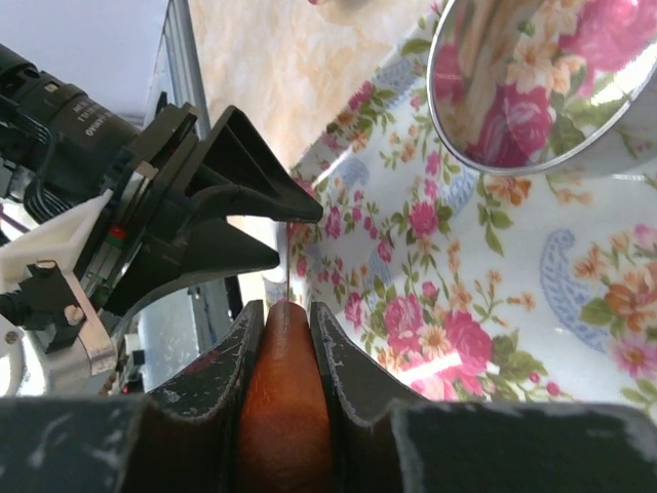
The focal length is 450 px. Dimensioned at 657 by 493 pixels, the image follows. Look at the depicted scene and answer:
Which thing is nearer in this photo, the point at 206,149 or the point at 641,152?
the point at 641,152

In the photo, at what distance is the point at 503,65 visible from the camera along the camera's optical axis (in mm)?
169

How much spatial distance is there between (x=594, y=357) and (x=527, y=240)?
0.044 meters

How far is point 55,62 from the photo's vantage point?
2.202 feet

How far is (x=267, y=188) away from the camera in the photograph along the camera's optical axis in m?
0.238

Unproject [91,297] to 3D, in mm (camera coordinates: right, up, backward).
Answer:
(-105, -23, -191)

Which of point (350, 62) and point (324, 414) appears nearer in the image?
point (324, 414)

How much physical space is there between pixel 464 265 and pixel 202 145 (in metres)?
0.125

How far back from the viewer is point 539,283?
0.158 m

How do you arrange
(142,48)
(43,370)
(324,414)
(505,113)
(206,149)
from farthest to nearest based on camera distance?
(142,48) > (206,149) > (505,113) > (43,370) > (324,414)

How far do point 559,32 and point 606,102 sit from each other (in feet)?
0.100

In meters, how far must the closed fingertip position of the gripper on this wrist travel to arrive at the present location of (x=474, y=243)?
0.082

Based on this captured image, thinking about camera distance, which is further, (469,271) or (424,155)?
(424,155)

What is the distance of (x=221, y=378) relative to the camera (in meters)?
0.082

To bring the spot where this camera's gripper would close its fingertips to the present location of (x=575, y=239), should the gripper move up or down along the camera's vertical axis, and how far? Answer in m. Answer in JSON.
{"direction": "up", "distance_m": 0.024}

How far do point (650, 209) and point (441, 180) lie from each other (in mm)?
81

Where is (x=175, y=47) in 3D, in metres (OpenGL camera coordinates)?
(-0.219, 0.283, -0.620)

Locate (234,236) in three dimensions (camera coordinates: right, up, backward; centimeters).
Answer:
(-5.8, 0.6, -27.2)

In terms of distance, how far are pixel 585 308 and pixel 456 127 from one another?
0.076 metres

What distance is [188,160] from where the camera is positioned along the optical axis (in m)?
0.183

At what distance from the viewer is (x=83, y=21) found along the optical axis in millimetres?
629

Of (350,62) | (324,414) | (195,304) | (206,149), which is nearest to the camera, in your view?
(324,414)

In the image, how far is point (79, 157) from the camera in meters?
0.179

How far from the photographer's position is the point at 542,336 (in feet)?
0.517

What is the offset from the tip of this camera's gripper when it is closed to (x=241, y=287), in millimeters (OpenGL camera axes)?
(-70, -17, -271)

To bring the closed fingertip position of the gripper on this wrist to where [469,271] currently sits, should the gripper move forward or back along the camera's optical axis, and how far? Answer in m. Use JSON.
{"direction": "forward", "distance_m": 0.035}

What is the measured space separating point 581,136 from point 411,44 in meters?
0.084
